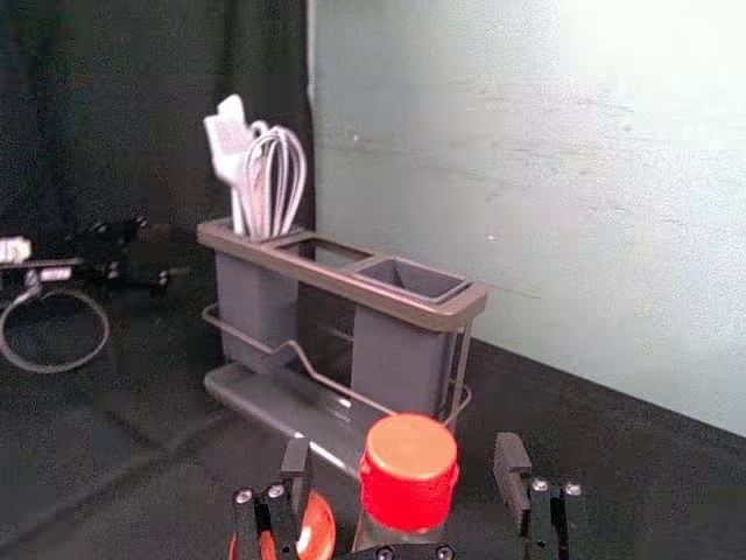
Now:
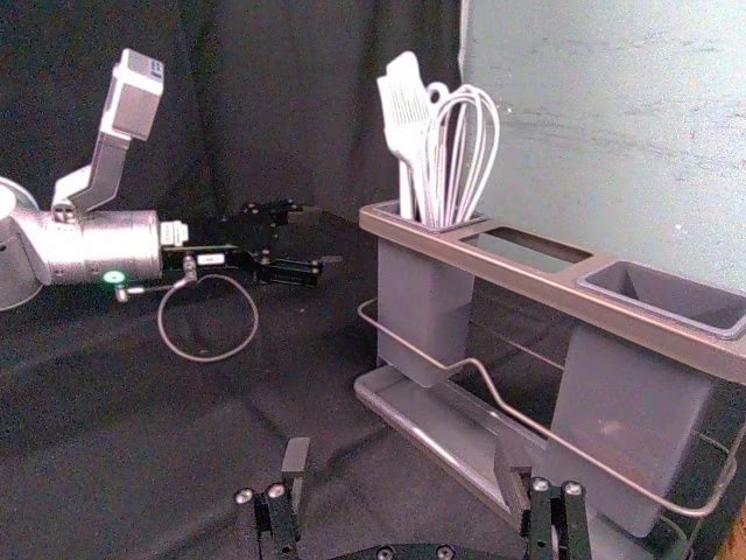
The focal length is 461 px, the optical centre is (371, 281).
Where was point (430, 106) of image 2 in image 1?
[252, 141]
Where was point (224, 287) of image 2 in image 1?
[73, 303]
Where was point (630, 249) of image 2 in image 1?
[456, 257]
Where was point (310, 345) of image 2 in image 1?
[164, 352]
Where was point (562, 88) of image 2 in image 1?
[396, 121]
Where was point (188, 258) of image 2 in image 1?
[29, 274]
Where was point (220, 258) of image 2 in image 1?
[66, 273]
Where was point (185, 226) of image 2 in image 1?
[27, 244]
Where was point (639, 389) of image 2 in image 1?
[397, 347]
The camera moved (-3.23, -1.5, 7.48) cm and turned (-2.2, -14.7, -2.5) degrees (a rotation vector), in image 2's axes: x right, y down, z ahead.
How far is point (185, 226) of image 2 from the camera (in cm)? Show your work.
Match in image 1: (27, 244)
Lens distortion: small
Without the rotation = (27, 244) rotated by (2.2, 14.7, 2.5) degrees = (185, 222)
Disparity in y = 222 − 226 = -4 px, too small to triangulate
Depth by eye ≈ 39.0 cm
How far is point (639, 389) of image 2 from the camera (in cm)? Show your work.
Match in image 1: (397, 347)
Lens distortion: small
Without the rotation = (397, 347) rotated by (2.2, 14.7, 2.5) degrees = (517, 335)
Disparity in x = 517 − 639 = -122 px
Pixels from centre = 517 − 371 = 146 px
Depth = (focal length × move right − pixels from centre × move ahead) ÷ disparity = (461 × (-3.23) − 146 × 7.48) ÷ (-122) = (-1489.03 − 1092.08) ÷ (-122) = -2581.11 ÷ (-122) = 21.2 cm
